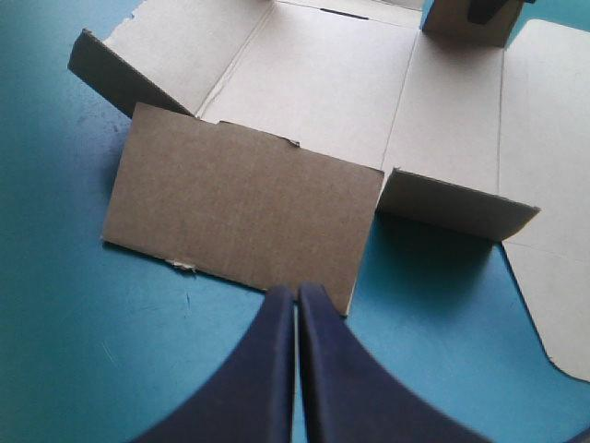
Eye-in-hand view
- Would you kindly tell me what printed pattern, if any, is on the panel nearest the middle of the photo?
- None, it's plain
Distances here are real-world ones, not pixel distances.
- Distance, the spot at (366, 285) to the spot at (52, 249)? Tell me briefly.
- Approximately 221 mm.
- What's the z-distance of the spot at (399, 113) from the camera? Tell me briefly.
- I'd estimate 462 mm.
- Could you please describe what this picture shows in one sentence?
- An unfolded cardboard box with its flaps spread out lies on a teal surface, with a dark gripper part reaching in from the bottom edge.
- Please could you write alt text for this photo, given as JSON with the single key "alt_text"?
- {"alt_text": "Opened-out brown cardboard box on a teal surface, seen from above with a dark gripper part in front"}
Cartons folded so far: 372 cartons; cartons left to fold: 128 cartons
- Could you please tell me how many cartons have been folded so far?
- 372 cartons
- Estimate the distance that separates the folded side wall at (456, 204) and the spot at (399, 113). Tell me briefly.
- Straight line: 161 mm.
